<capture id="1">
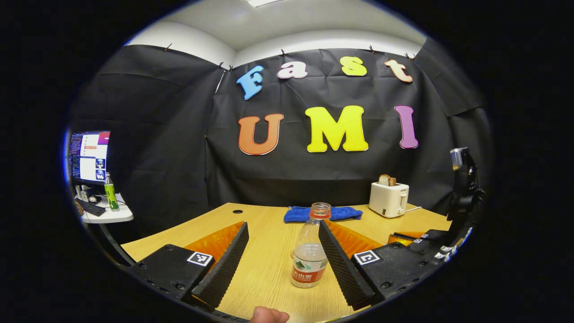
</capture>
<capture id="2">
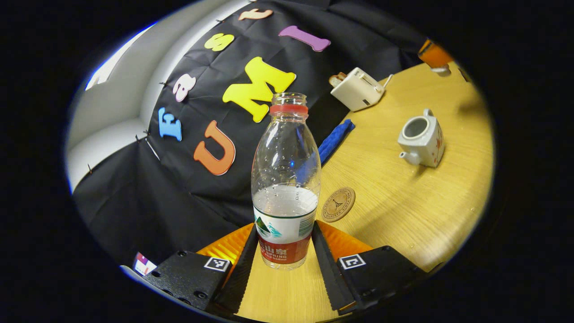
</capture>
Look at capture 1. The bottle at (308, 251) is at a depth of 15 cm.
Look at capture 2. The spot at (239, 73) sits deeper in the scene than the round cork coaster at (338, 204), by 28 cm.
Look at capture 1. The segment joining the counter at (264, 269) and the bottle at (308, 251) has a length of 17 cm.
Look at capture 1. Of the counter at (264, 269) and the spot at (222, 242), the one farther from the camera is the counter at (264, 269).
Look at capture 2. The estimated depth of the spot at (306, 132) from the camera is 10 cm.
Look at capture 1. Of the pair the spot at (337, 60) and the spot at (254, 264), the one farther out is the spot at (337, 60).
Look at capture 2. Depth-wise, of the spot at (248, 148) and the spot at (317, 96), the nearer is the spot at (317, 96).
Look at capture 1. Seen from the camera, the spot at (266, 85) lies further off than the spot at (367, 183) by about 19 cm.
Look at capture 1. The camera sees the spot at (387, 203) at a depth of 44 cm.
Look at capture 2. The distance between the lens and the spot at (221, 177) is 72 cm.
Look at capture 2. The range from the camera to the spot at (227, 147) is 68 cm.
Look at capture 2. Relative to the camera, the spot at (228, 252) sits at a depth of 8 cm.
